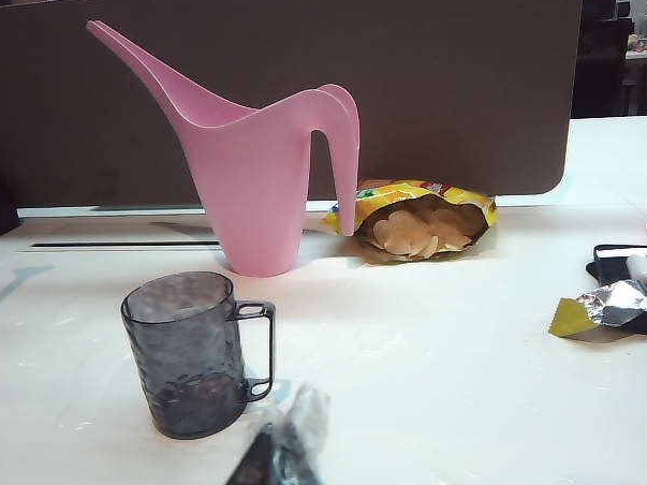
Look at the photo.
In this photo, of the surface at (642, 145) and the surface at (399, 306), the one closer to the camera is the surface at (399, 306).
In this photo, of the surface at (315, 97) and the surface at (629, 382), the one closer to the camera is the surface at (629, 382).
In this photo, of the surface at (344, 161) and the surface at (60, 402), the one closer to the camera is the surface at (60, 402).
From the lens, the surface at (279, 65) is about 70.0 centimetres away.
Measured in 3D, the distance from the surface at (344, 161) to the surface at (399, 306) is 16.1 centimetres.
